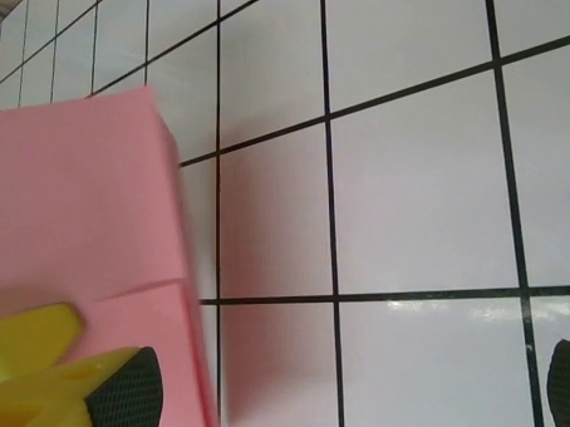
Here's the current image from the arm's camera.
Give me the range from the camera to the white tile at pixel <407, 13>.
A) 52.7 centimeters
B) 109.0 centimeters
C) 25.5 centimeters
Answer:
C
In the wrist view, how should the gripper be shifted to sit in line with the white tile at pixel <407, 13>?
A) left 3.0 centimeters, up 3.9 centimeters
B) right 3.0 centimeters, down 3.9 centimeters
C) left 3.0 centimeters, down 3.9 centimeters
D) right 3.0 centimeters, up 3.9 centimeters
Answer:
D
